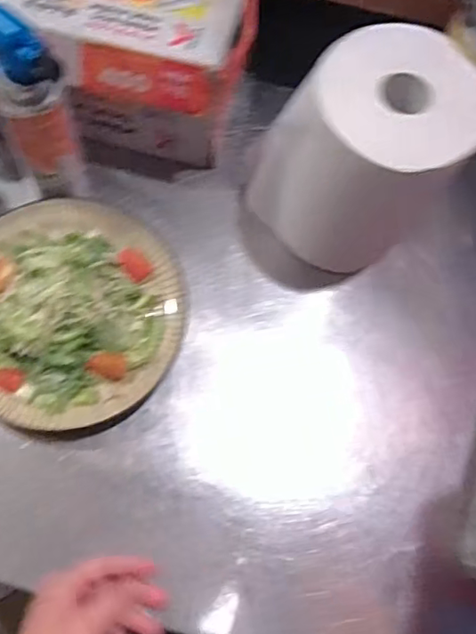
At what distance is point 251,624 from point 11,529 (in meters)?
0.24

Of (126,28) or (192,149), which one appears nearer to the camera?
(126,28)

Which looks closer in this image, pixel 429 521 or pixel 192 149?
pixel 429 521

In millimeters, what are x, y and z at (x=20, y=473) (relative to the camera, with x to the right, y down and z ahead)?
(-209, 151, 521)

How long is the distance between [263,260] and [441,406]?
0.24 metres

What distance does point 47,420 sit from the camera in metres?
0.52

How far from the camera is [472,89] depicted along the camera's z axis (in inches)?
18.78

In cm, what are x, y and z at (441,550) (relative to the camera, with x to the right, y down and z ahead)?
(19.3, 22.3, 54.6)

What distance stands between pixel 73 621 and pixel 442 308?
483 millimetres

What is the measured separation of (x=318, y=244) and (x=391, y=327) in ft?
0.40

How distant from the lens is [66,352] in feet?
1.75

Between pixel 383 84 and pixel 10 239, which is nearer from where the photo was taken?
pixel 383 84

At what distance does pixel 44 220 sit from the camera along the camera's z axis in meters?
0.58

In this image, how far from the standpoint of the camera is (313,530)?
0.55 metres

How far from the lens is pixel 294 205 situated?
0.59 m

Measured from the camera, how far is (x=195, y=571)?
20.73 inches

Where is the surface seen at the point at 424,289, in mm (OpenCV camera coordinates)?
(206, -30, 643)

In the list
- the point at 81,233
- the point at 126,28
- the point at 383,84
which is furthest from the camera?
the point at 81,233

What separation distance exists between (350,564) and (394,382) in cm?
19.1

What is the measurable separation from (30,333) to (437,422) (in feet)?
1.36

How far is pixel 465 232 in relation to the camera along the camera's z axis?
26.53 inches

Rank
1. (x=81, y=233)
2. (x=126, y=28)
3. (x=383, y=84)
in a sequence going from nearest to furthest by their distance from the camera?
(x=383, y=84)
(x=126, y=28)
(x=81, y=233)

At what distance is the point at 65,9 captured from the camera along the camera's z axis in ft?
1.74
